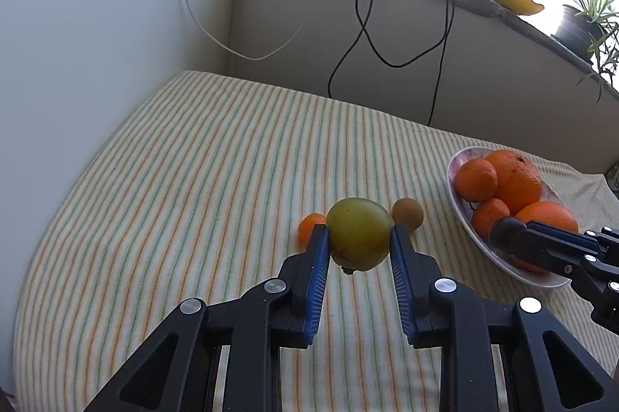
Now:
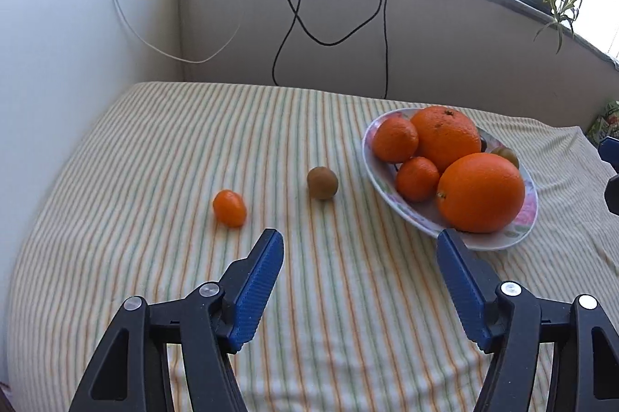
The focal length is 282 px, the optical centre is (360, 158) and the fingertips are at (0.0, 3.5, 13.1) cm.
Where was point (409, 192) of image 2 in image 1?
[486, 231]
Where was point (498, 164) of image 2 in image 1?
[565, 213]
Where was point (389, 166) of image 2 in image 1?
[464, 203]
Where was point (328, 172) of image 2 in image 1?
[415, 204]
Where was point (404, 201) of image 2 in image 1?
[481, 239]
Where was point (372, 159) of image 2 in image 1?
[454, 195]
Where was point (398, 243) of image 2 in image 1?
[471, 277]
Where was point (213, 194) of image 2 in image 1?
[294, 214]
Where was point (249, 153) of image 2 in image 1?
[327, 172]
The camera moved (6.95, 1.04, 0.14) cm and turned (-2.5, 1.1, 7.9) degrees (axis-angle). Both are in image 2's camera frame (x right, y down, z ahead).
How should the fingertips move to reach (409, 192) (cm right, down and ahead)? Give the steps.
Same point in image 1: (486, 231)
Lens distortion: too large to triangulate
Depth ≈ 21.8 cm
Right of the camera = (x - centre x) · depth / focal length = (409 - 360) · 21.8 / 282 = 3.8 cm
Down from the camera = (y - centre y) · depth / focal length = (192 - 158) · 21.8 / 282 = 2.6 cm
From the fingertips = (right, down, depth) - fingertips = (3.8, 2.6, 21.8) - (0.0, 3.5, 13.1) = (3.8, -0.9, 8.7) cm
Would closing now pinch that exact spot? no
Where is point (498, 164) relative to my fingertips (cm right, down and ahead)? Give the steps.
Same point in image 1: (565, 213)
Lens distortion: too large to triangulate
Depth ≈ 19.2 cm
Right of the camera ≈ 10.2 cm
Down from the camera ≈ 0.4 cm
From the fingertips = (right, down, depth) - fingertips = (10.2, 0.4, 19.2) - (0.0, 3.5, 13.1) = (10.2, -3.1, 6.1) cm
Would closing now pinch that exact spot? no
